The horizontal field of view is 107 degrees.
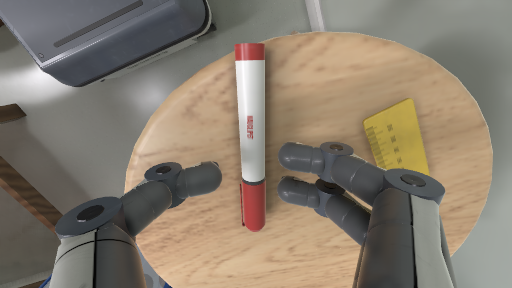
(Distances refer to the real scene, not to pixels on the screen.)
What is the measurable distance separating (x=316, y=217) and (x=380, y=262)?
14.0 cm

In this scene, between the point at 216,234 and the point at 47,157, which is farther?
the point at 47,157

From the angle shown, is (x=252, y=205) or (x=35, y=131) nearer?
(x=252, y=205)

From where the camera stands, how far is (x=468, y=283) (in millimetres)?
364

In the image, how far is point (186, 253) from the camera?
0.618 feet

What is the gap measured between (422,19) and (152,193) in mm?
389

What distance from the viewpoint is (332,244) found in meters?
0.189

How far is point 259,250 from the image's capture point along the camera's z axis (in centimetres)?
19.1

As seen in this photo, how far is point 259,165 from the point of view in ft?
0.425

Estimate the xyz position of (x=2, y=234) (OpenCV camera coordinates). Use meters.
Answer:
(-1.392, 0.497, 1.050)

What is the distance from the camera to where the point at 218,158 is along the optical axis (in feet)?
0.479

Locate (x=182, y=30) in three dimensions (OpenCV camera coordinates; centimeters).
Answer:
(-18.9, -29.2, 49.2)

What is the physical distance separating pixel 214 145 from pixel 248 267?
14.3 cm

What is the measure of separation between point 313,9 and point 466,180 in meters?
0.629

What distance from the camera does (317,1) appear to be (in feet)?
1.839

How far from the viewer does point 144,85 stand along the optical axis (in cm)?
74.3

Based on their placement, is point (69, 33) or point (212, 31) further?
point (212, 31)

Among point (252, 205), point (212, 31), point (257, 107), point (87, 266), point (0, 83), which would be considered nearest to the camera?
point (87, 266)

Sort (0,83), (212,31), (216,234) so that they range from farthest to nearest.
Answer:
1. (0,83)
2. (212,31)
3. (216,234)

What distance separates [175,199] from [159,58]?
69.0 centimetres

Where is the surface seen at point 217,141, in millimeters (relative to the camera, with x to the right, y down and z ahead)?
(-28, -2, 140)

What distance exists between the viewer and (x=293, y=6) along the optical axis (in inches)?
25.43

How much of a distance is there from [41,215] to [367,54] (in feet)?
3.697
